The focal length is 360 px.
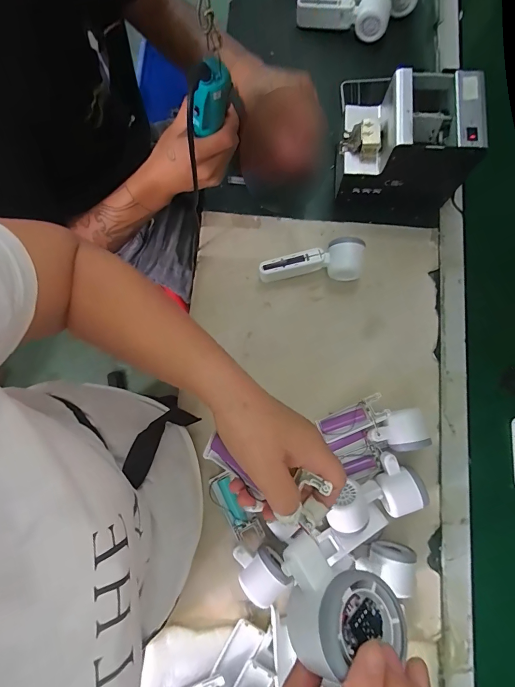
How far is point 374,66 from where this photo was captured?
69.9 centimetres

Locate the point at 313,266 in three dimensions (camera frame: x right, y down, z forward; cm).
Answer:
(9.1, -12.3, 58.2)

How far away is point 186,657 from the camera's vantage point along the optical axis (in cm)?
49.0

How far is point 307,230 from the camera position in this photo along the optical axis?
60.9 centimetres

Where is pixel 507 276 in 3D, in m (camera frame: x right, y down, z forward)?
(0.359, -0.096, 0.521)

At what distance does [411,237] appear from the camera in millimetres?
602

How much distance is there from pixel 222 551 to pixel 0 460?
1.430ft

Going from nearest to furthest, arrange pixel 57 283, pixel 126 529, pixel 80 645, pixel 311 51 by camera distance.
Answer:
pixel 80 645, pixel 126 529, pixel 57 283, pixel 311 51

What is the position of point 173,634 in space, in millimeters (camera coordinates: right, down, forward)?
(-115, 400, 497)

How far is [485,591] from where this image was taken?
0.76 metres

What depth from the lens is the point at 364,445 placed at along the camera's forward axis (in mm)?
533

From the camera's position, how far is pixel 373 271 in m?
0.59

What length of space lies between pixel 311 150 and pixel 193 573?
0.63 meters

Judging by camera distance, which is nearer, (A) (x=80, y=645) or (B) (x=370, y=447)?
(A) (x=80, y=645)

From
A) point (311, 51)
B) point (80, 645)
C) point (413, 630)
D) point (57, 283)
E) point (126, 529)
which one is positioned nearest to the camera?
point (80, 645)

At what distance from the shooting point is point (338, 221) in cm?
62.8

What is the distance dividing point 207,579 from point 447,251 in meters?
0.62

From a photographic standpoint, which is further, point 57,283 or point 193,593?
point 193,593

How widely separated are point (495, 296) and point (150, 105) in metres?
1.12

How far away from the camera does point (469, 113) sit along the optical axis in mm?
483

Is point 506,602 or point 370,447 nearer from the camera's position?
point 370,447

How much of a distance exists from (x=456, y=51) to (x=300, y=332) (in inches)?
24.57

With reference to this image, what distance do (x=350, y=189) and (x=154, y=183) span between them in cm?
30.1
